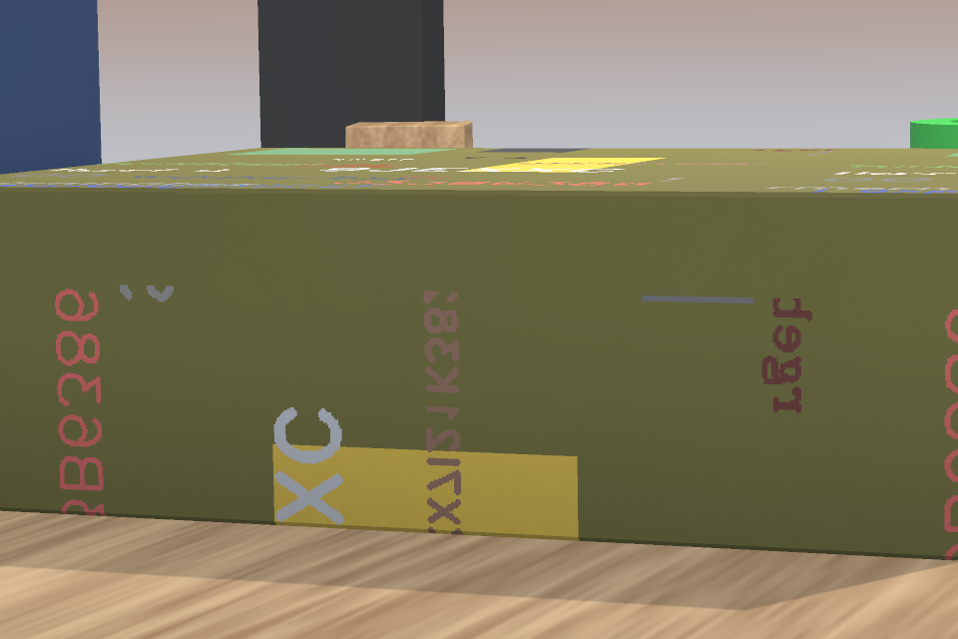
Prompt: How far away from the viewer does the spot at pixel (x=361, y=522) sit, in cm?
Response: About 50.4 cm

Prompt: In this picture, how far from the camera is the spot at pixel (x=325, y=196), in cm?
Response: About 50.0 cm

Prompt: What's the depth to the spot at pixel (x=766, y=227), in cm?
Response: About 47.2 cm

Prompt: How far apart are the spot at pixel (x=325, y=196) and the spot at pixel (x=903, y=417) in real space, point to point, in cm?
Response: About 10.6 cm

Prompt: Report the depth value at the spot at pixel (x=430, y=51). Report lengths in cm.
Response: About 329.2 cm

Prompt: i need the depth for the spot at pixel (x=916, y=496)
Report lengths in cm.
Response: About 46.8 cm

Prompt: How far is the spot at pixel (x=903, y=417) from me, looking through this camera, in cm?
Response: About 46.7 cm

